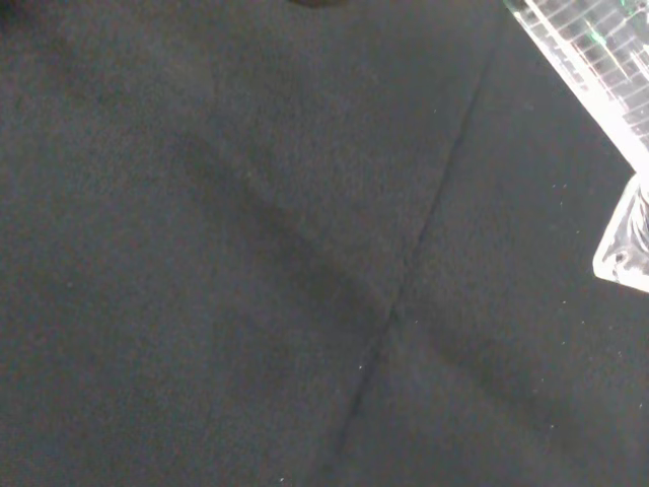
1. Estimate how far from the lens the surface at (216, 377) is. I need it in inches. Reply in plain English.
The camera sees the surface at (216, 377) at a depth of 8.9 in.
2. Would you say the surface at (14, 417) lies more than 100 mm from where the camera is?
Yes
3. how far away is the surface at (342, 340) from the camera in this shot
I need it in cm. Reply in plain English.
The distance from the camera to the surface at (342, 340) is 26.6 cm.
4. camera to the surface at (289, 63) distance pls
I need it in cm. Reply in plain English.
Measured from the camera, the surface at (289, 63) is 30.0 cm away.
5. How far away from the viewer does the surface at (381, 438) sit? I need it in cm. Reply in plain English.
From the viewpoint of this photo, the surface at (381, 438) is 26.3 cm away.
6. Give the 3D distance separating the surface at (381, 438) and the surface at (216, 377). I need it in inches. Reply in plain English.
The Euclidean distance from the surface at (381, 438) to the surface at (216, 377) measures 3.2 in.
